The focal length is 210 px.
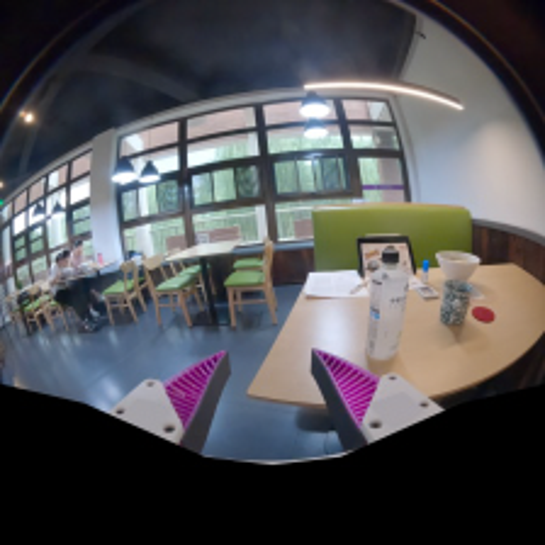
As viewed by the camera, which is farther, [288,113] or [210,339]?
[288,113]

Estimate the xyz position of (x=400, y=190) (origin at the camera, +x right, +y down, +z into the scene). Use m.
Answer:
(2.072, -1.315, 2.849)

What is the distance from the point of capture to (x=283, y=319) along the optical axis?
6.992 ft

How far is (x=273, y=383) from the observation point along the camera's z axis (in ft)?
1.045

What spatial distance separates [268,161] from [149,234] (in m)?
2.342

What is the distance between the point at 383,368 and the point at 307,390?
0.452ft

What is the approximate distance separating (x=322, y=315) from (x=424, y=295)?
1.107 feet

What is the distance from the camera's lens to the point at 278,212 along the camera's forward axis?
320.1 cm

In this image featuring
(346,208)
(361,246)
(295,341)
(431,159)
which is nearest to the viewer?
(295,341)

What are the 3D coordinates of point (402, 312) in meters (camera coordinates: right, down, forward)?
(0.225, 0.072, 0.318)

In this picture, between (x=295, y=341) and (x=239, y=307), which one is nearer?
(x=295, y=341)

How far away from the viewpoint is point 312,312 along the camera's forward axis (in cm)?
56.4

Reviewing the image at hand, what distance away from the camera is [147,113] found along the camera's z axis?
82.47 inches

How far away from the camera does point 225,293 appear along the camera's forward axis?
299.3cm

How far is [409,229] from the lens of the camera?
4.003 ft

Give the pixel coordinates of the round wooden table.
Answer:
[499, 341]

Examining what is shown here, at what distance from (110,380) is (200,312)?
4.694 feet

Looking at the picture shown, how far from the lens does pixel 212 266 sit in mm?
3048
